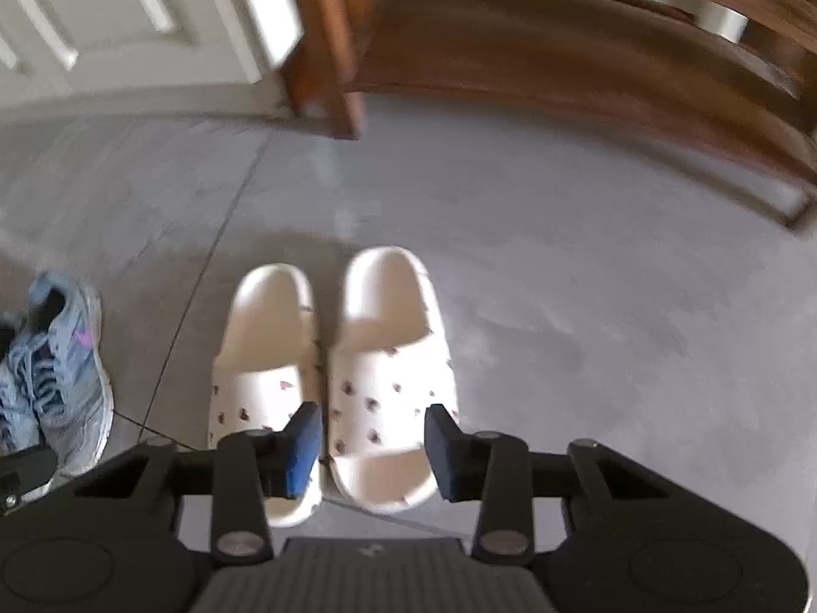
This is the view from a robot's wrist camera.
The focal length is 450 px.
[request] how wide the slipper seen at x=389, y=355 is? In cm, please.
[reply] 10.7 centimeters.
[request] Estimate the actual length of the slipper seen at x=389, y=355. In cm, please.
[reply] 24.4 centimeters.
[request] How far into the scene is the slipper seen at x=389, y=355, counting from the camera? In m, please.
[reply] 0.345 meters.
